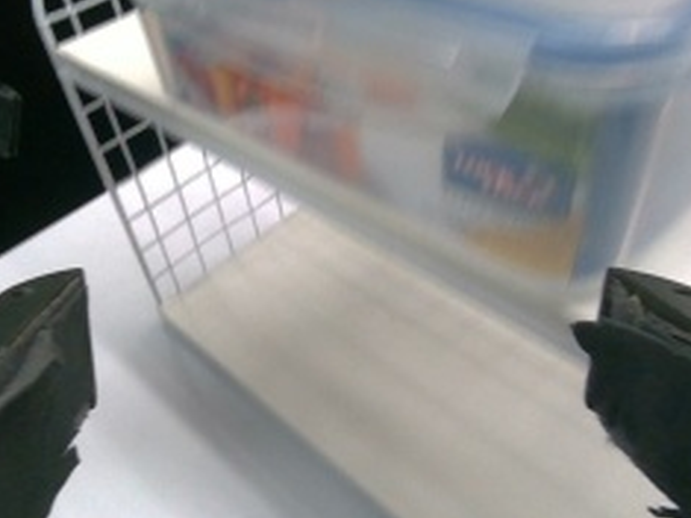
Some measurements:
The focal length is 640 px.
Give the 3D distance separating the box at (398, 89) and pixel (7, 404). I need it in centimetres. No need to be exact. 11 centimetres
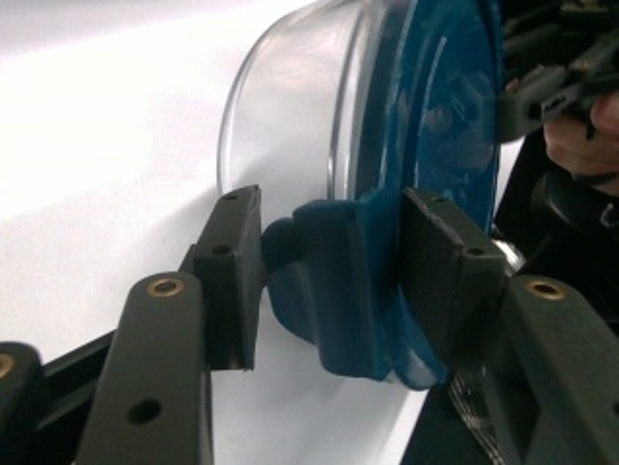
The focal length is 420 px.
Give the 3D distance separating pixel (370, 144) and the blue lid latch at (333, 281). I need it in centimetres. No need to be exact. 4 centimetres
